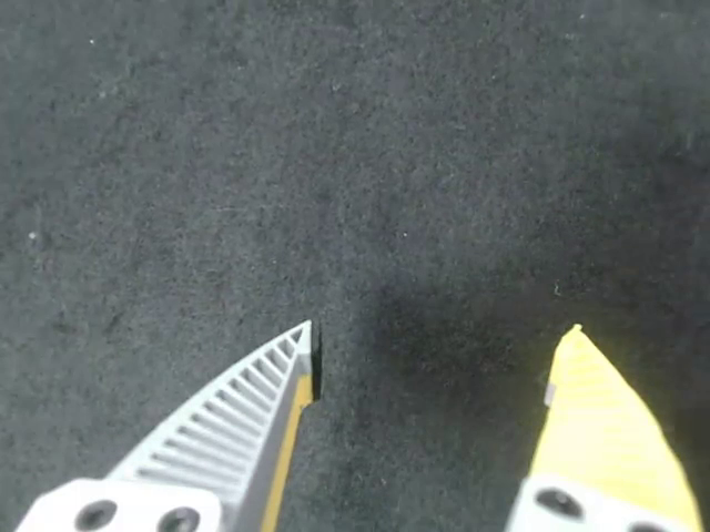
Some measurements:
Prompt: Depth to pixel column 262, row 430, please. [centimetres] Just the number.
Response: 9.1

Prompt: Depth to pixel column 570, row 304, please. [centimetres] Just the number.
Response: 14.8

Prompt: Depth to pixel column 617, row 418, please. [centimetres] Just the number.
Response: 9.4

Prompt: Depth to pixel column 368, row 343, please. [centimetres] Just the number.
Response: 15.1

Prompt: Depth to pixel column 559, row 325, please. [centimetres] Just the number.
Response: 14.8

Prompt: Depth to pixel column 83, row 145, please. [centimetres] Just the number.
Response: 15.7

